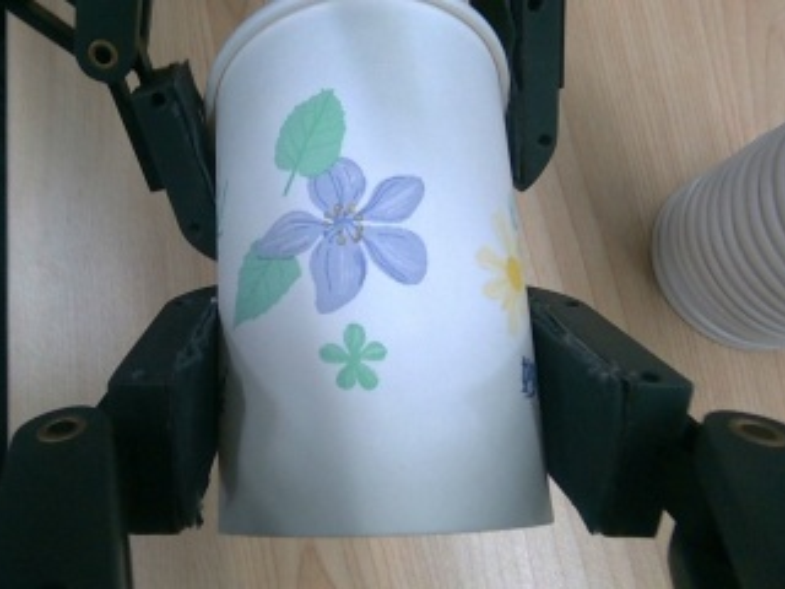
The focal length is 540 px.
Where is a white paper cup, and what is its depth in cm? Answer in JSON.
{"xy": [379, 445], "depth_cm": 6.5}
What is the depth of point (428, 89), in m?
0.08
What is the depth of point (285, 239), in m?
0.08
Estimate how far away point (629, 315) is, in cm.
20.5
